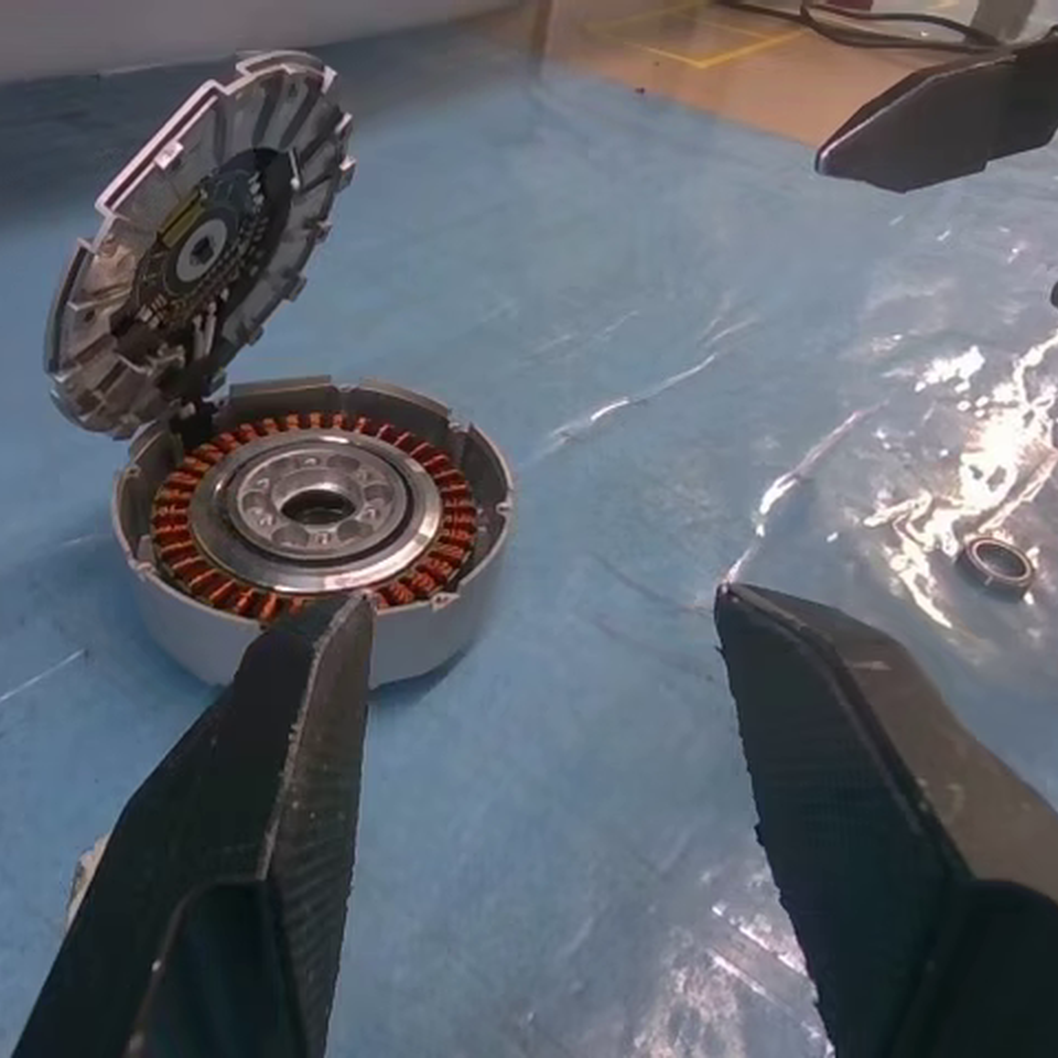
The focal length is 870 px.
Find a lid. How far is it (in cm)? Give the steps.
Pixel: (214, 214)
Edges: (56, 403), (334, 93)
Apparent span = √((334 − 56)² + (403 − 93)²) = 416 px
Actual span ≈ 8.6 cm
Distance from the camera = focal length × actual span ÷ apparent span = 870 × 8.6 ÷ 416 = 18.0 cm
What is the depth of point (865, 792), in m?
0.070
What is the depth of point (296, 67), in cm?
16.2
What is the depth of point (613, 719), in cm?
20.0
